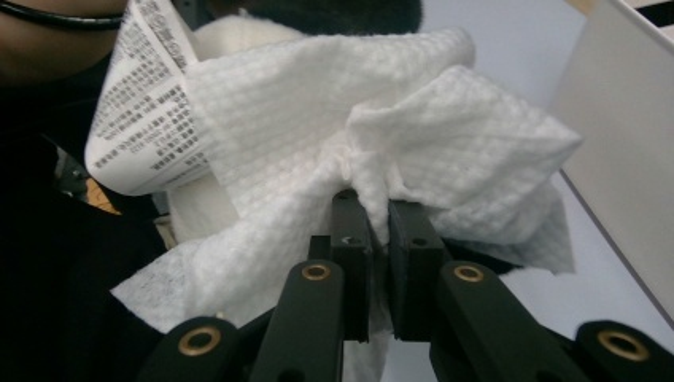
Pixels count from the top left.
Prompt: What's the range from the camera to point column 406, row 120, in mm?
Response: 93

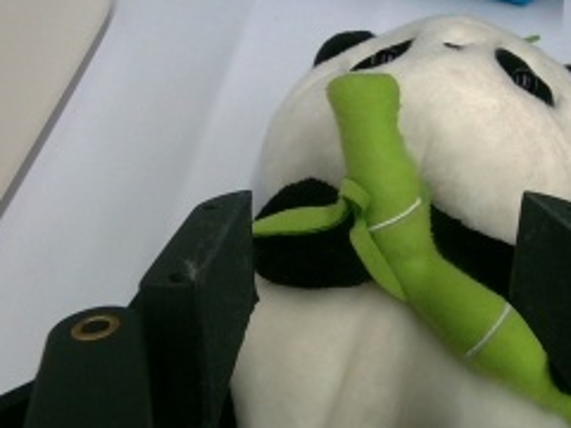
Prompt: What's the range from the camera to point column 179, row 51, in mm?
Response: 315

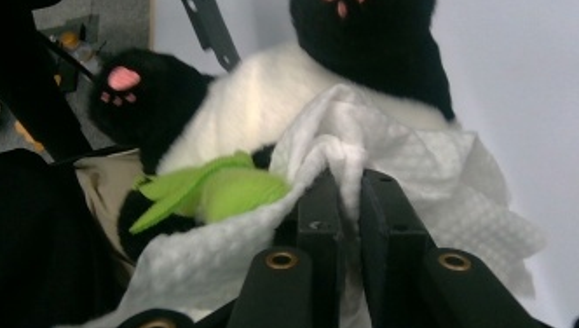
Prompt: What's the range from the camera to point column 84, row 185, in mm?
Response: 384

